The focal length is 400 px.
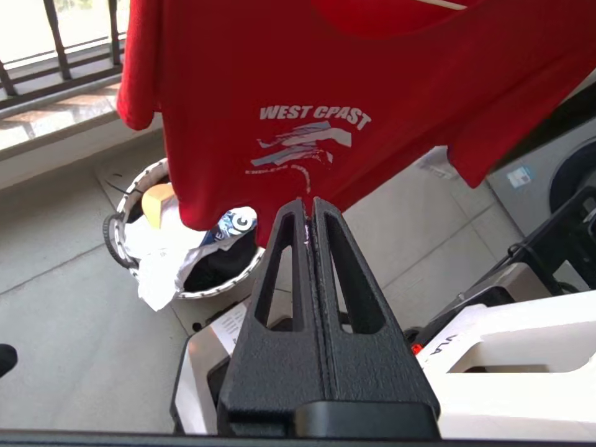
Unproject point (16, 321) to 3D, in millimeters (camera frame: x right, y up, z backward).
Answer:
(-789, -274, -1074)

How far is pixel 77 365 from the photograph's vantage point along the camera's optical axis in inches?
43.30

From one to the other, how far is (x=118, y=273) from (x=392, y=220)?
3.387 ft

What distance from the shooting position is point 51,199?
3.897 ft

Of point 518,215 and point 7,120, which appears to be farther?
point 518,215

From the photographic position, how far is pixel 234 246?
3.322 feet

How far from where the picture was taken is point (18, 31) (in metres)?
0.84

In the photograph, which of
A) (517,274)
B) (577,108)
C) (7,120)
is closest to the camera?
(517,274)

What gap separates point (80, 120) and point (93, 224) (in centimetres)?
34.9

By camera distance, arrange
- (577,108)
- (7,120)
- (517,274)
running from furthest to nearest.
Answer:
(577,108) → (7,120) → (517,274)

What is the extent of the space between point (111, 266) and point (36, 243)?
22.1cm

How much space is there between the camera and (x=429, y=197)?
173.9 cm

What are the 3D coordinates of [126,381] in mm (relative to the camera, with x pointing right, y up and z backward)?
(-500, -460, -1136)

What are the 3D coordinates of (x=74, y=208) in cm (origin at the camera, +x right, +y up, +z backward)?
(-69.5, 4.5, -121.1)

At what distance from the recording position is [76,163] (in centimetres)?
123.5

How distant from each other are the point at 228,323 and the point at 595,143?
134.9 centimetres

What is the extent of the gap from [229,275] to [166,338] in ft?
1.27

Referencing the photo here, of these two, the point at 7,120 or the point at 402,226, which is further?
the point at 402,226

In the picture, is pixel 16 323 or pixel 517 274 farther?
pixel 16 323

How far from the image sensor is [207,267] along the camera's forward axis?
0.98 m

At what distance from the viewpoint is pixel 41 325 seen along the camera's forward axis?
1.09 m

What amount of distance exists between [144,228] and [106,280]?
0.37 meters

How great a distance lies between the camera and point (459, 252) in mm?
1713
